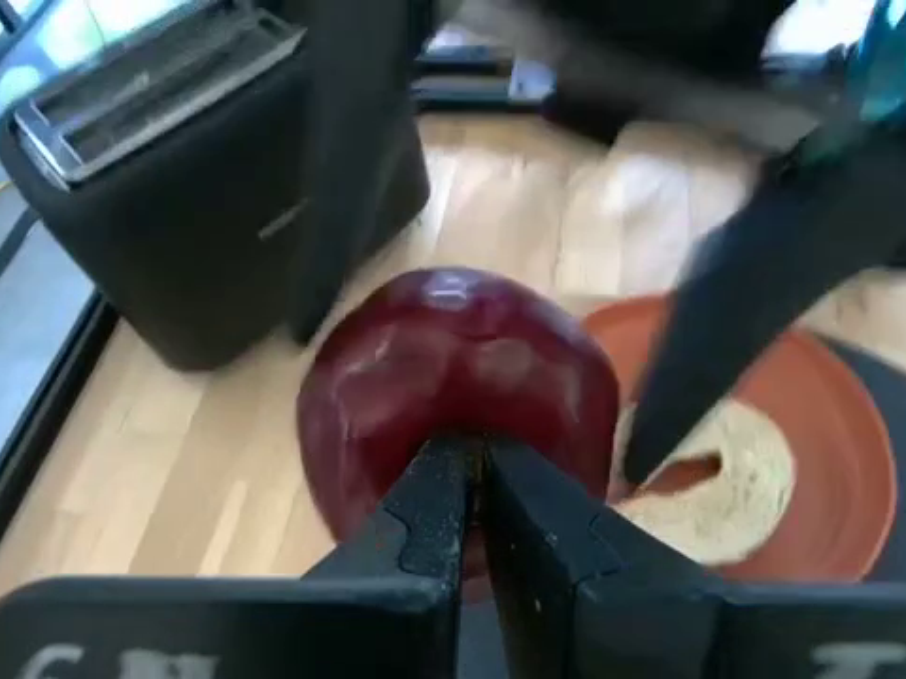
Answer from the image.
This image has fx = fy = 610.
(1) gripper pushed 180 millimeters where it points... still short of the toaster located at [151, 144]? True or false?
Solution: true
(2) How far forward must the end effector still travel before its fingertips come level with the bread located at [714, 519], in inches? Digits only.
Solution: 6.8
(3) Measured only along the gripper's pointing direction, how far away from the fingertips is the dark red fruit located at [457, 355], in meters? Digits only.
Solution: 0.006
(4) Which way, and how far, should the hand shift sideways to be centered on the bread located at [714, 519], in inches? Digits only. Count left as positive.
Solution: -5.9
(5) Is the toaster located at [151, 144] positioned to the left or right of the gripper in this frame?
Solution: left
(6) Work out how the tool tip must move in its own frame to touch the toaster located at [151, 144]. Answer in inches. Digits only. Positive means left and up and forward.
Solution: [5.8, 1.8, 9.5]
